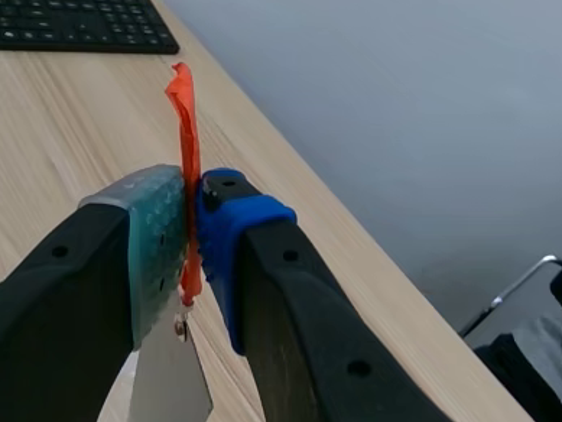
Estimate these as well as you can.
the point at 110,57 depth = 58 cm
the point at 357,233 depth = 54 cm
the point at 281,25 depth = 75 cm
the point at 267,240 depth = 10 cm
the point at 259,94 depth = 81 cm
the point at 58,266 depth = 8 cm
